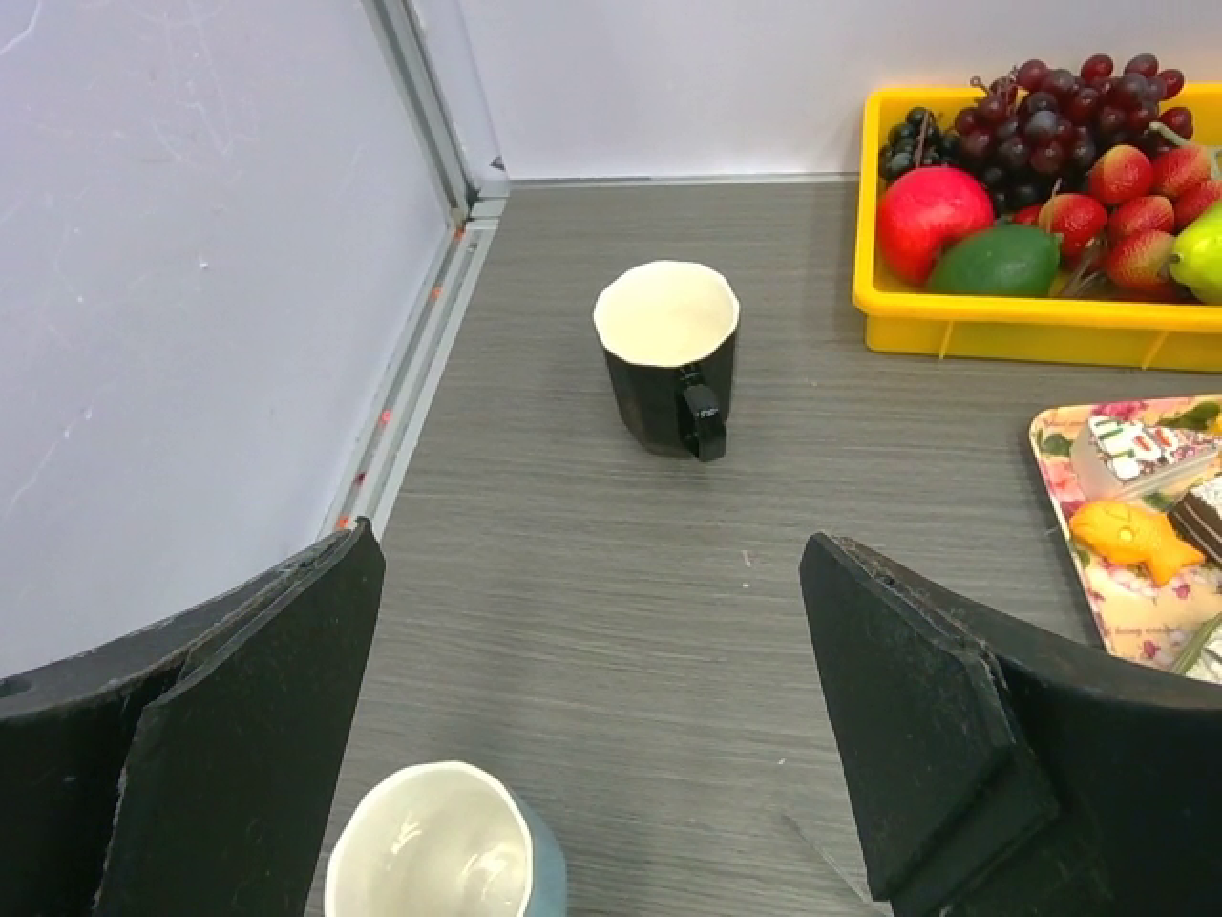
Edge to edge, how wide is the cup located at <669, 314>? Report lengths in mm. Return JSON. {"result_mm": 74}
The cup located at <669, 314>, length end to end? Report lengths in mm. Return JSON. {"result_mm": 122}
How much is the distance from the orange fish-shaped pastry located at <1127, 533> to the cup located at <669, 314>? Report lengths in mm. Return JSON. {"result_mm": 285}
